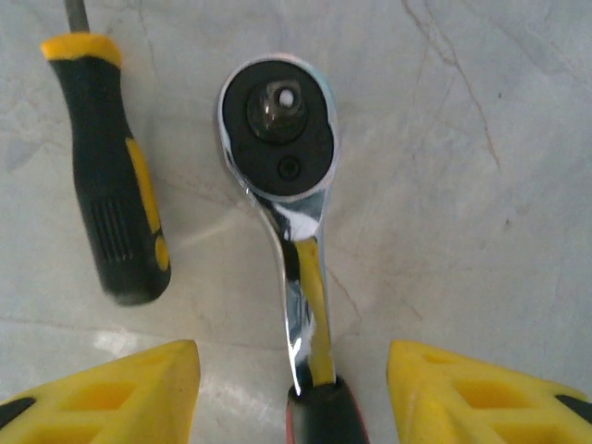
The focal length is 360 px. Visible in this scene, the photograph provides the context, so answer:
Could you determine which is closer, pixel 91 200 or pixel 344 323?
pixel 91 200

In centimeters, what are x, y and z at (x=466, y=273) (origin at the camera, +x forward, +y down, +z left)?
(10.0, 1.4, -4.9)

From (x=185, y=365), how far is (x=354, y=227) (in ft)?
0.176

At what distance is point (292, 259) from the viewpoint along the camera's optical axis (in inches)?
3.53

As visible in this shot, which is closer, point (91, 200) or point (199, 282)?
point (91, 200)

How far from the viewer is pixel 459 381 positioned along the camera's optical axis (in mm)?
70

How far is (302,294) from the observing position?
94mm

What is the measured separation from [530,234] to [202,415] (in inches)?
4.23

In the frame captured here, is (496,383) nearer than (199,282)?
Yes

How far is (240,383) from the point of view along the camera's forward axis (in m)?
0.106

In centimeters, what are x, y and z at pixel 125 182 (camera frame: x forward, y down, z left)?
(8.0, -0.9, 3.6)

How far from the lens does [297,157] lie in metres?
0.078

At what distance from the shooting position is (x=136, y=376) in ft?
0.233

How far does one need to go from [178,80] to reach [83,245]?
0.166 ft

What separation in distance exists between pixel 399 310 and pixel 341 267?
0.021 meters

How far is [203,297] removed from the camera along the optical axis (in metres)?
0.101

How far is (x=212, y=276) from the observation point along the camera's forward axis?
0.099 meters
